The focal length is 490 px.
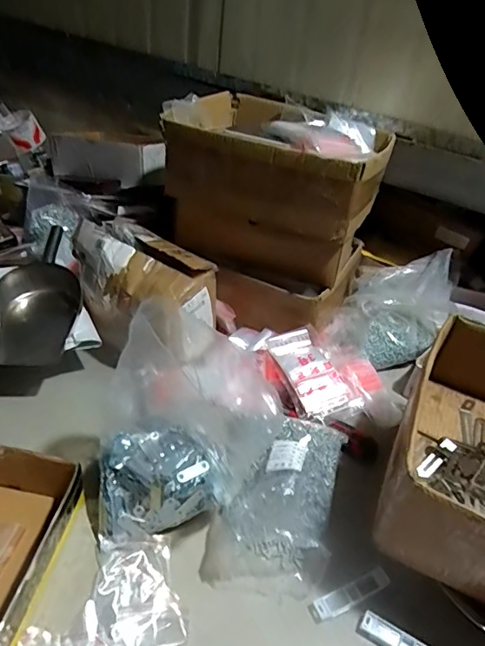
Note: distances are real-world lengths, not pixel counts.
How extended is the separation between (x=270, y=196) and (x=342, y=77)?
1.007ft

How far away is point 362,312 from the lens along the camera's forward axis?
77.6cm

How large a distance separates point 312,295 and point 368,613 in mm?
474

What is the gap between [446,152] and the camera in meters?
0.792

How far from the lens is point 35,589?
1.523ft

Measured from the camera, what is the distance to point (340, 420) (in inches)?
28.32

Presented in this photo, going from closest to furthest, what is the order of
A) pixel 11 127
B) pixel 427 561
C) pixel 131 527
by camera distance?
pixel 427 561
pixel 131 527
pixel 11 127

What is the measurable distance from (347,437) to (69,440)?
15.28 inches

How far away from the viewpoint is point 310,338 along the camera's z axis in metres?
0.818

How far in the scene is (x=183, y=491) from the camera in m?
0.551

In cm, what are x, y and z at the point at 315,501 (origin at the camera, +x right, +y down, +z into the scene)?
(8.9, 21.9, 59.6)

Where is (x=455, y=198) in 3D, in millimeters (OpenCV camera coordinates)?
(354, -207, 807)

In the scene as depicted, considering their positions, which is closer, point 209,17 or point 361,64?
point 361,64

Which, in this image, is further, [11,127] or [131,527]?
[11,127]

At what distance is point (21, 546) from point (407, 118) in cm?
83.0

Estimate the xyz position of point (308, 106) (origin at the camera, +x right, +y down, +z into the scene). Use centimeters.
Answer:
(11.8, -38.9, 87.4)

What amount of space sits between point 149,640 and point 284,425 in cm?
28.1

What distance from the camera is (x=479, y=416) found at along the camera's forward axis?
0.668m

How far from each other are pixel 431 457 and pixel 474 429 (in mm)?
100

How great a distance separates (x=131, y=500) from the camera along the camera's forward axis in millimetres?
553

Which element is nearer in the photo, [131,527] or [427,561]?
[427,561]

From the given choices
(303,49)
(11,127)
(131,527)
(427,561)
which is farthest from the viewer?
(11,127)

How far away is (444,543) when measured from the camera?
1.499ft
